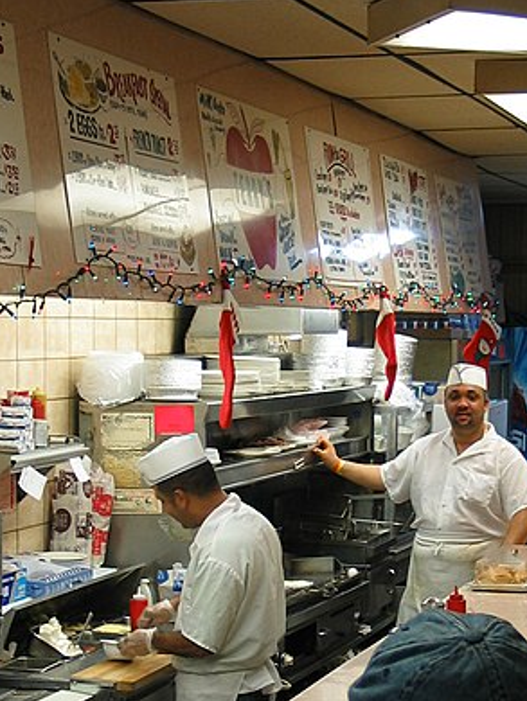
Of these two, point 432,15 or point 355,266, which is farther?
point 355,266

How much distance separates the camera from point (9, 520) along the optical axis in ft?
18.5

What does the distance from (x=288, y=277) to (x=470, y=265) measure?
2860 mm

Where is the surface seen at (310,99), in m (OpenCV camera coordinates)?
(0.21, -1.09, 6.60)

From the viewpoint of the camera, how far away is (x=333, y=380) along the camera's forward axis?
26.5ft

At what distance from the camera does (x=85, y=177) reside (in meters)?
4.68

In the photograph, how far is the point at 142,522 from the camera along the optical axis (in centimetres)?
598

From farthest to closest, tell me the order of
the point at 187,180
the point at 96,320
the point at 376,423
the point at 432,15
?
the point at 376,423 > the point at 96,320 > the point at 187,180 > the point at 432,15

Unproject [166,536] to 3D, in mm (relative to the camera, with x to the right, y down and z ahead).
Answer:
(-389, 746, 5948)

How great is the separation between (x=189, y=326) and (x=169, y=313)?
0.14 m

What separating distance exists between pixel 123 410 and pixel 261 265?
0.81 metres

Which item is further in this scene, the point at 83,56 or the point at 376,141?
the point at 376,141

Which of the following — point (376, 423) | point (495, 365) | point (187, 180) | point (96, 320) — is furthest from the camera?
point (495, 365)

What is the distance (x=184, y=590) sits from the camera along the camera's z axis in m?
5.30

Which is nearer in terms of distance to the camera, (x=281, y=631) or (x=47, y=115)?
(x=47, y=115)

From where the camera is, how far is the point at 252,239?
5.88 metres

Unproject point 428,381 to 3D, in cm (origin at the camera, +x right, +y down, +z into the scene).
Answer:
(112, 21, 1005)

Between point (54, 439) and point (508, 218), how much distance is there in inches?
315

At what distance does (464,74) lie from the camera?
6.11m

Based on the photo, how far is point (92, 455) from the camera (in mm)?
6103

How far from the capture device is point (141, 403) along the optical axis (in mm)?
6089

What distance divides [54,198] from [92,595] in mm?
2046

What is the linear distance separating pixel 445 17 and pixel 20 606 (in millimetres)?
2388
